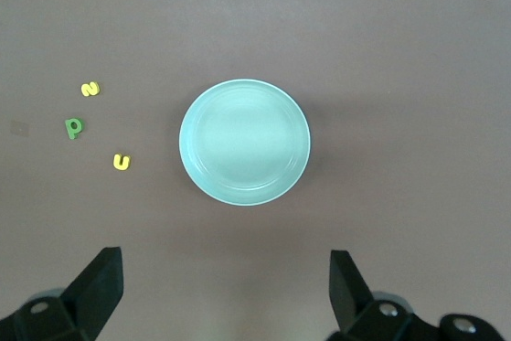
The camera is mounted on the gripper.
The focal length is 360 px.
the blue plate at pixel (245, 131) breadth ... 19.7 cm
